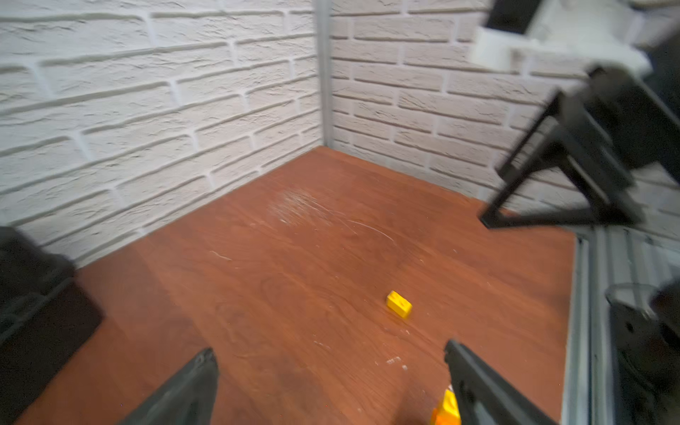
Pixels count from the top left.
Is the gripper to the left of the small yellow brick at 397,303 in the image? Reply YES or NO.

YES.

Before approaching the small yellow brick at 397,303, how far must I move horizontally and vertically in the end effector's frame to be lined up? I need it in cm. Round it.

Right: 9 centimeters; down: 17 centimeters.

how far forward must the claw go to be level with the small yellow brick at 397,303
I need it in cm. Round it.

About 19 centimeters.

